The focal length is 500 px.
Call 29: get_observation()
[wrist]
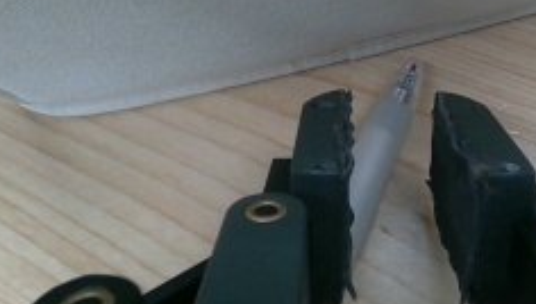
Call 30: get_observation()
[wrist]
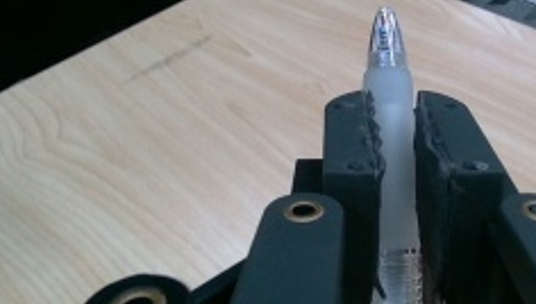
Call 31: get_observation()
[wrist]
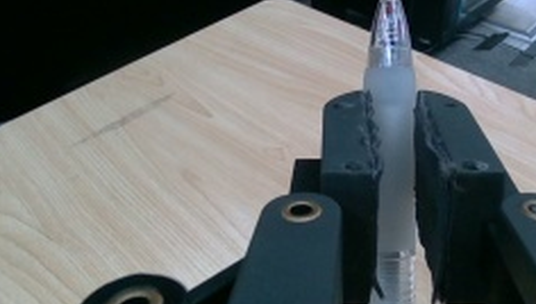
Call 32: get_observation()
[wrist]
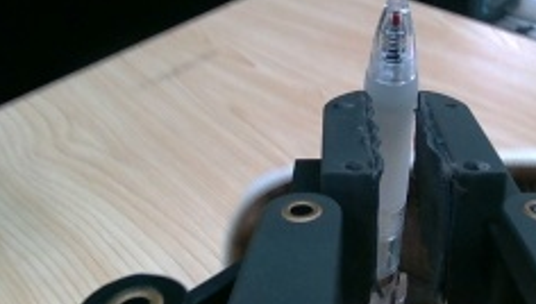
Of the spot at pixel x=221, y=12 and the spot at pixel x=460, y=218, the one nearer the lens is the spot at pixel x=460, y=218.
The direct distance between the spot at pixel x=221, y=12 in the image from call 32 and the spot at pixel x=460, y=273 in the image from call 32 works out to 20.1 inches.
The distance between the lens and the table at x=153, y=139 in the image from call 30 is 15.2 inches.
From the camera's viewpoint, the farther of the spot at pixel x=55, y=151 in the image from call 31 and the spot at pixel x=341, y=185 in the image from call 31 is the spot at pixel x=55, y=151 in the image from call 31.
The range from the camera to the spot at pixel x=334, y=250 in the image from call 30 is 2.5 inches.
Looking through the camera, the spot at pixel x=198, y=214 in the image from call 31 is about 13.8 inches away.
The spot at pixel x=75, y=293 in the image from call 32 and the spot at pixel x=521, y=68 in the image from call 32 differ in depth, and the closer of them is the spot at pixel x=75, y=293 in the image from call 32.
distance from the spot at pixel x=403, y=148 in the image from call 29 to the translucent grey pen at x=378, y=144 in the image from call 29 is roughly 0.7 inches
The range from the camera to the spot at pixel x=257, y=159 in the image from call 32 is 14.2 inches.
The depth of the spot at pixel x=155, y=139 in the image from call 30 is 15.1 inches.
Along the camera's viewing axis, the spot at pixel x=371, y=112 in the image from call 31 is 3.7 inches out.
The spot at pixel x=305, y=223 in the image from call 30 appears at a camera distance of 2.7 inches.
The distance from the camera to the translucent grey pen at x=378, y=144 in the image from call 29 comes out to 4.2 inches.
